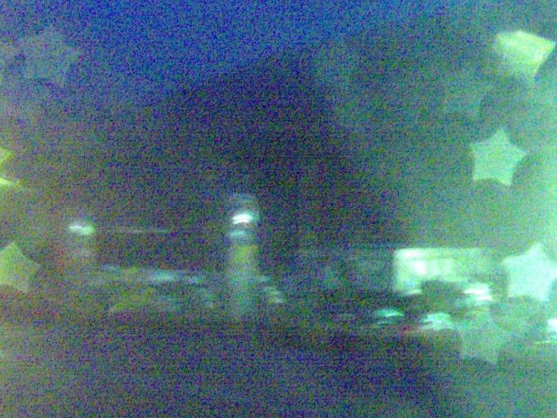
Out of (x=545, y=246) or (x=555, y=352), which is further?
(x=545, y=246)

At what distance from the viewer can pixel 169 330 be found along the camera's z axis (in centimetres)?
1198

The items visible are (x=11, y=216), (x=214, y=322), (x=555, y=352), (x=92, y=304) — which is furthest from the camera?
(x=11, y=216)

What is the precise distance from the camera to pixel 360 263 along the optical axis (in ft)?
242

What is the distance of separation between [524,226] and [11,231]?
45927 mm

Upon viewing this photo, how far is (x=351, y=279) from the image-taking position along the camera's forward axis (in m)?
75.9

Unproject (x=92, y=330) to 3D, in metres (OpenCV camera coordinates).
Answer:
(-2.89, 1.83, 11.72)

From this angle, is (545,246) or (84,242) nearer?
(84,242)

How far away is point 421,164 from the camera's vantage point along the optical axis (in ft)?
99.9

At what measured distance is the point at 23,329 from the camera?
1163 cm

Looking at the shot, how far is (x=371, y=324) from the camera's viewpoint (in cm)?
1081

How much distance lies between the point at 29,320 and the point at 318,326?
17.8ft

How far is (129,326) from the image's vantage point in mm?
12485

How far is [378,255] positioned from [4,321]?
203ft

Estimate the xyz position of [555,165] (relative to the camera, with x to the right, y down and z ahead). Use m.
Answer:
(9.98, -1.51, 27.33)

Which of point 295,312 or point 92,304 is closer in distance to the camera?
point 295,312

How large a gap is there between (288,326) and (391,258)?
61601 millimetres

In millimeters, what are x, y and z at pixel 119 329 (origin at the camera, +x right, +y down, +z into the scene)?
(-2708, 2003, 12911)

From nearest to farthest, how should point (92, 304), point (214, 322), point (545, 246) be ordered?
1. point (214, 322)
2. point (92, 304)
3. point (545, 246)

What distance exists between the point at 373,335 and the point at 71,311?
6069 millimetres

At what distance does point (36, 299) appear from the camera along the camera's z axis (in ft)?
49.1

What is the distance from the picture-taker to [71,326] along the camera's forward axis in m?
12.2

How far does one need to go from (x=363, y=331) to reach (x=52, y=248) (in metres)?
71.8
